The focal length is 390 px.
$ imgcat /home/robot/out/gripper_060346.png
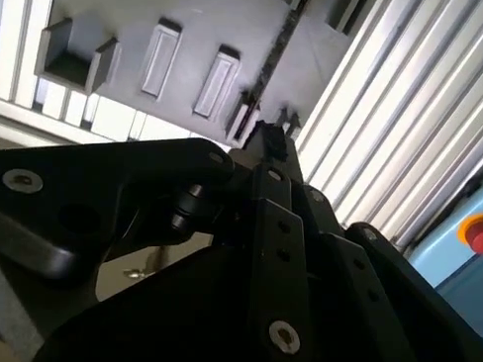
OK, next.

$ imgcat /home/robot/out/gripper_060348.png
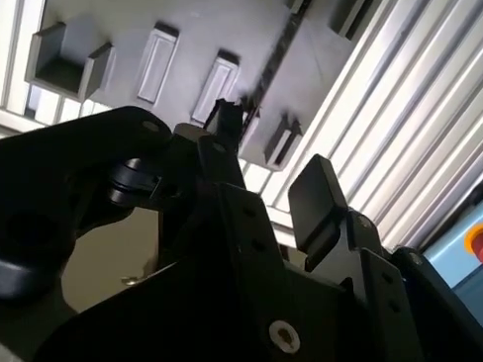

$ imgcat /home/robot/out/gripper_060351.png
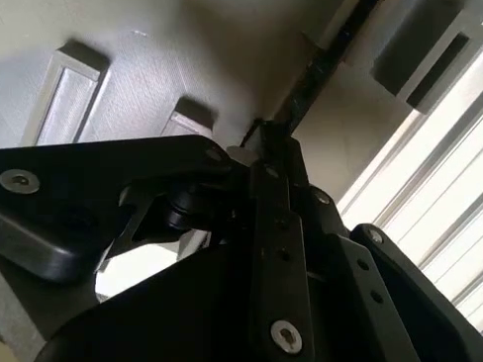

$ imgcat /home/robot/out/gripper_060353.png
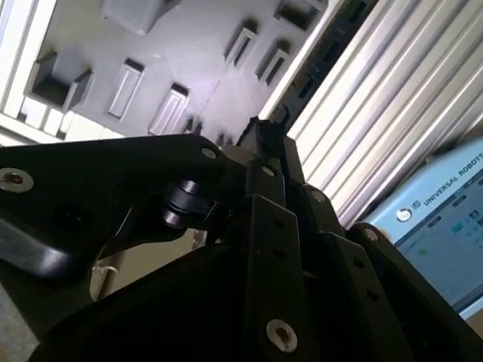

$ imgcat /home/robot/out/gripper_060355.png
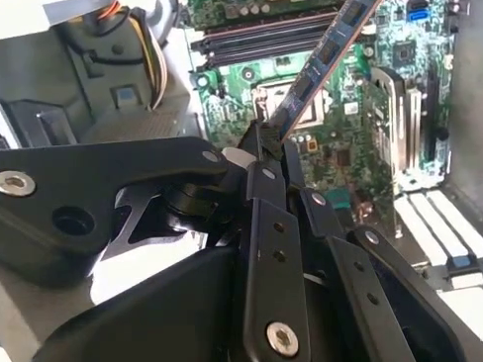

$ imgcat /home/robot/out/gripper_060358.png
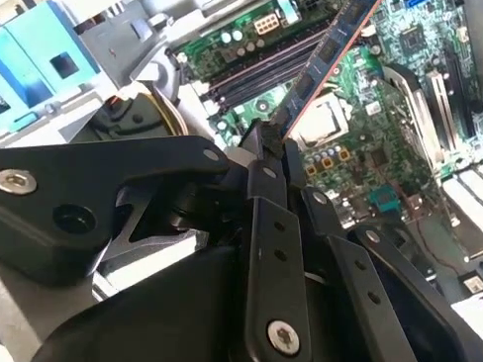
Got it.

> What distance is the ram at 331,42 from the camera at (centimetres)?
15.0
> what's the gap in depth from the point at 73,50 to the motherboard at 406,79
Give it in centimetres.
10.1
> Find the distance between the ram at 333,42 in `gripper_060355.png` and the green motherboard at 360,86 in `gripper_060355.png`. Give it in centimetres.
24.3
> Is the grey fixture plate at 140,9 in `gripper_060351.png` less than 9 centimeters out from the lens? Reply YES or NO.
NO
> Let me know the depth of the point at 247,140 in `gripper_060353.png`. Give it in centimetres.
15.9
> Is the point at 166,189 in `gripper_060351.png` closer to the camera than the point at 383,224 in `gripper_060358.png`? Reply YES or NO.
YES
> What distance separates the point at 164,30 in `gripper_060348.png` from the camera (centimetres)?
27.0
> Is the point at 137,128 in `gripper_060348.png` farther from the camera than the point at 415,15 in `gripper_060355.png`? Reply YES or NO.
NO
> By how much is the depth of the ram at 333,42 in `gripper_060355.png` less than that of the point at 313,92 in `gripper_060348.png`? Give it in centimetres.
15.1
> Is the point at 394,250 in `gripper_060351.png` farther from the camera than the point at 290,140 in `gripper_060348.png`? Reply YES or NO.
NO
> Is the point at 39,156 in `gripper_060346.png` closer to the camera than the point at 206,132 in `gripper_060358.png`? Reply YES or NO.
YES
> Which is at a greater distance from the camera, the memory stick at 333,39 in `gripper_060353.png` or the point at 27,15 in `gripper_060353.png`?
point at 27,15 in `gripper_060353.png`
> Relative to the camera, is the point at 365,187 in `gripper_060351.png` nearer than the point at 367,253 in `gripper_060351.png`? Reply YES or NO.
NO
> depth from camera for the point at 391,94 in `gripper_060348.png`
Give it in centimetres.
30.4
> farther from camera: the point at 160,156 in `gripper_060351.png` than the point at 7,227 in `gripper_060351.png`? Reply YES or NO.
YES
